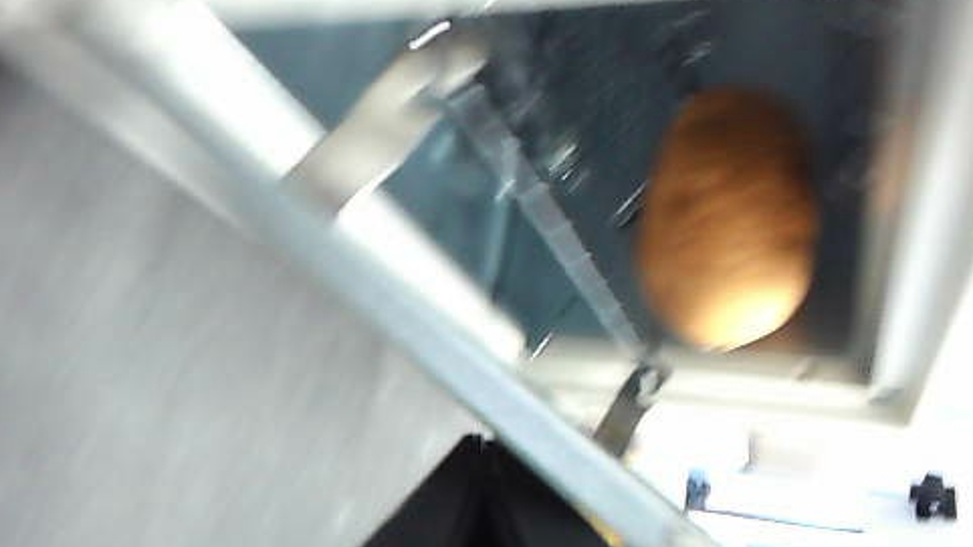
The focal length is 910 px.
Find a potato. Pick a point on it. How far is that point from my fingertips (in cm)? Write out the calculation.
Where the fingertips would meet: pixel (490, 497), depth ≈ 12.3 cm
Potato: pixel (731, 216), depth ≈ 29.1 cm
Forward = object depth − fingertip depth = 29.1 − 12.3 = 16.8 cm
Right of the fingertips ≈ 7.8 cm
Down from the fingertips ≈ -4.9 cm
Total distance = √(forward² + right² + down²) = √(16.8² + 7.8² + (-4.9)²) = 19.2 cm
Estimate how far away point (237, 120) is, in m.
0.210
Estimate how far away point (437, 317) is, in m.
0.116
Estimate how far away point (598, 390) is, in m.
0.403
